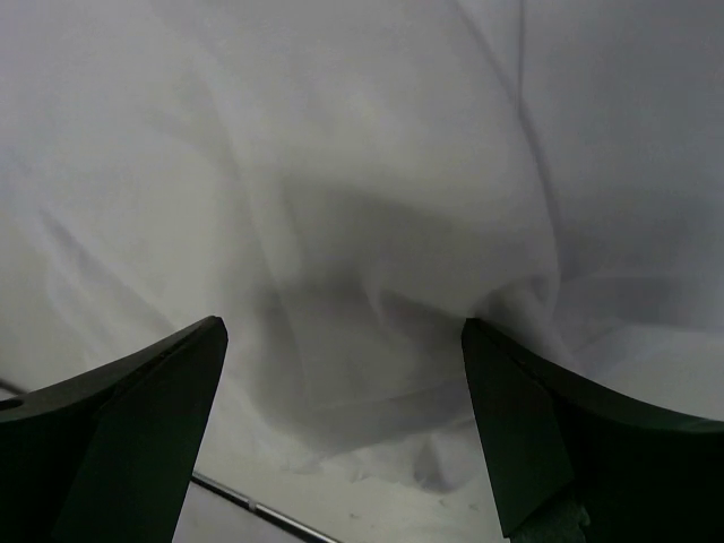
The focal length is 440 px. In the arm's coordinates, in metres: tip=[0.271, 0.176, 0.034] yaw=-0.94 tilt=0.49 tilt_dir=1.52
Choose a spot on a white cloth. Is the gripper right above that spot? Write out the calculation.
White cloth: at (345, 178)
Spot straight below the gripper: (366, 294)
Offset right in the image ≈ -0.007 m
Offset up in the image ≈ 0.045 m
Image right, in the arm's axes = (cos(yaw), sin(yaw)) = (cos(-0.94), sin(-0.94)) = (0.590, -0.808)
Image up, in the arm's axes = (-sin(yaw), cos(yaw)) = (0.808, 0.590)
Move = offset right × image right + offset up × image up = -0.007 × (0.590, -0.808) + 0.045 × (0.808, 0.590) = (0.032, 0.032) m
Target = tip + move = (0.271, 0.176) + (0.032, 0.032) = (0.303, 0.208) m
Distance to move = √(0.032² + 0.032²) = 0.045 m
Lined up (within 0.02 m)? 0.045 ≥ 0.02, so no
